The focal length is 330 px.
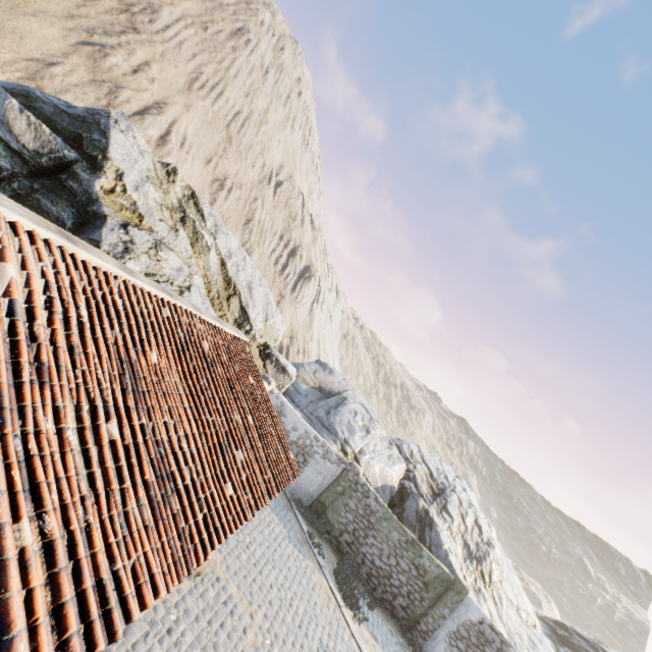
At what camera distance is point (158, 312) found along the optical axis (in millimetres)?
5672

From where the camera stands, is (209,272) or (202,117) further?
(202,117)

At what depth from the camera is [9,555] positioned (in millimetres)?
2201

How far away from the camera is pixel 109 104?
87.8ft

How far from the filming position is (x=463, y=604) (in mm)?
13719

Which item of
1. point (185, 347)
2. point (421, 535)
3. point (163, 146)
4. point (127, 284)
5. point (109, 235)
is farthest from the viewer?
point (163, 146)

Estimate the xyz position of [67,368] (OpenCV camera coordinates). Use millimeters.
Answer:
(-2689, 440, 3395)

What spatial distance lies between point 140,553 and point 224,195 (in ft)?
129

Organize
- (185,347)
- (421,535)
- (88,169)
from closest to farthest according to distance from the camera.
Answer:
(185,347)
(88,169)
(421,535)

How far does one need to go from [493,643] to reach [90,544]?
57.8 feet

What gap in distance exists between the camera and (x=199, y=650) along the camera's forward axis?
6465mm

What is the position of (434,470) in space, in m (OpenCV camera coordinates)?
(8.41, 11.18, 25.28)

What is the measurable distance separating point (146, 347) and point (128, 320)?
47cm

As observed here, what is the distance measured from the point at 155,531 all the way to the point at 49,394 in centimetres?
178

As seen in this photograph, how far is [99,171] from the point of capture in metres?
12.1

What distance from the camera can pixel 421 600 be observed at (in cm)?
1397

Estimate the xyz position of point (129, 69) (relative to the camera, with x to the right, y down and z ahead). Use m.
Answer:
(-18.01, -23.53, 29.94)

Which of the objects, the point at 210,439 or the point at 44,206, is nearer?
the point at 210,439

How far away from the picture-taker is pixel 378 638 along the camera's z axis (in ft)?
39.0

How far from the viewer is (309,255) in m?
50.4

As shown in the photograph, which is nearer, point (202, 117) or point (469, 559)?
point (469, 559)

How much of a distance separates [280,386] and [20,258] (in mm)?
14664

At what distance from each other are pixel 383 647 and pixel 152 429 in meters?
13.3
